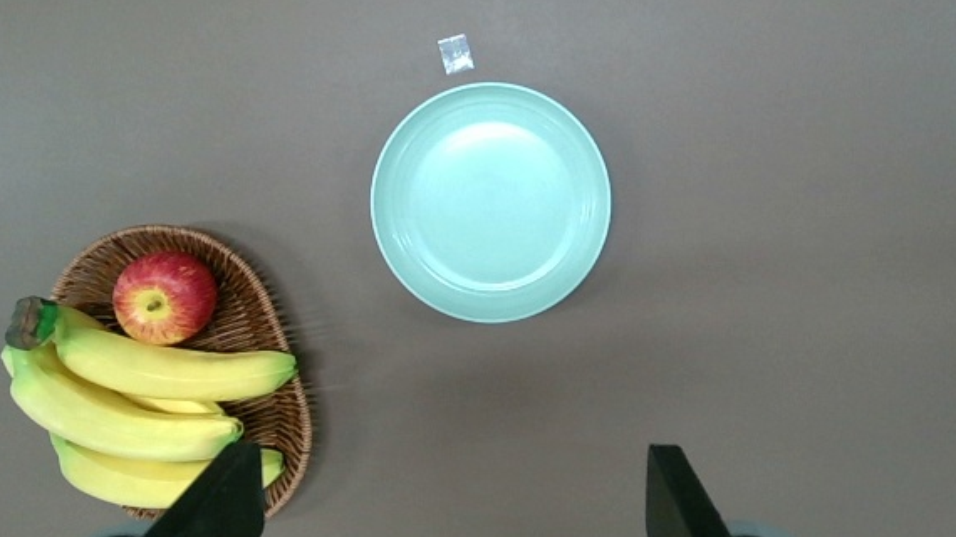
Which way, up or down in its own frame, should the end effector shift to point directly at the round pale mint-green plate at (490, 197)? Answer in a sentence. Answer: To aim directly at the round pale mint-green plate at (490, 197), the end effector must shift, in its own frame, up.
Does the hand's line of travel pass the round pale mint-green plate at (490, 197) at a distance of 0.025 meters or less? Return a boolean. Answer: False
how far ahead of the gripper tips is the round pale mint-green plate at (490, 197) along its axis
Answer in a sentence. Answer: Projected onto the approach axis, the distance from the fingertips to the round pale mint-green plate at (490, 197) comes to 0.388 meters.
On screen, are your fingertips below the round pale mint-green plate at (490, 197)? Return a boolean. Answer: True.
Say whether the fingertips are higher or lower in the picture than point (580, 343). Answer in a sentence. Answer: The fingertips are lower in the picture.
